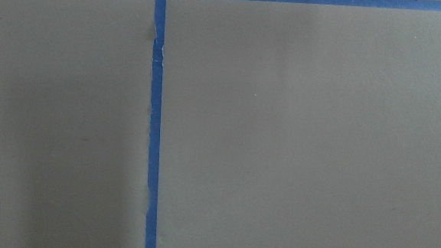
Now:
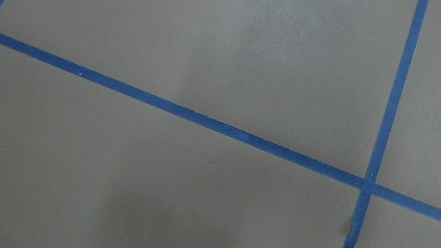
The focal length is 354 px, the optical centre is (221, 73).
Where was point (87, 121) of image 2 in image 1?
out of view
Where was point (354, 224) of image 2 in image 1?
[157, 28]
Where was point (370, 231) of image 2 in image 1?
[174, 29]
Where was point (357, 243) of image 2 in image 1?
[164, 43]
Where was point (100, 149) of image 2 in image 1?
out of view
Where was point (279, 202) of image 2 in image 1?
[80, 32]
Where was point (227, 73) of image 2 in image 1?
out of view
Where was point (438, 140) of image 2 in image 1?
out of view
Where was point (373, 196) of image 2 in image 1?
out of view
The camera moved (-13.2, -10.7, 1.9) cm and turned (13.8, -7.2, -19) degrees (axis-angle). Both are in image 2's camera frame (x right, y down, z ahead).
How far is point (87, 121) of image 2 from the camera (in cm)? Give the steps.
Same point in image 1: out of view, so can't triangulate
Estimated depth: about 33.4 cm
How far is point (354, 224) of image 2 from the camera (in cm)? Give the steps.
Same point in image 1: (157, 28)
Lens distortion: small
With the camera's turn undone = (157, 28) rotated by (-13.8, 7.2, 19) degrees = (206, 101)
Disparity in x = 206 - 354 = -148 px
Pixels from centre = 206 - 221 = -15 px
Depth = (focal length * move right - pixels from centre * move ahead) / disparity = (354 * (-13.2) - (-15) * 1.9) / (-148) = (-4672.8 - (-28.5)) / (-148) = -4644.3 / (-148) = 31.4 cm
